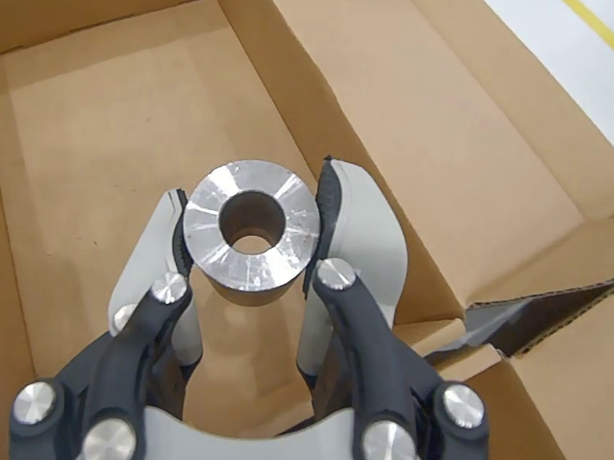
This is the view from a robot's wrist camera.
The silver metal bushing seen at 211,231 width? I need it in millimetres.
About 40 millimetres.
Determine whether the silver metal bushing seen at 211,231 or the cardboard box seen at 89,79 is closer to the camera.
The silver metal bushing.
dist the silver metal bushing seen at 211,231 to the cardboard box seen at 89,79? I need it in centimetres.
About 24 centimetres.
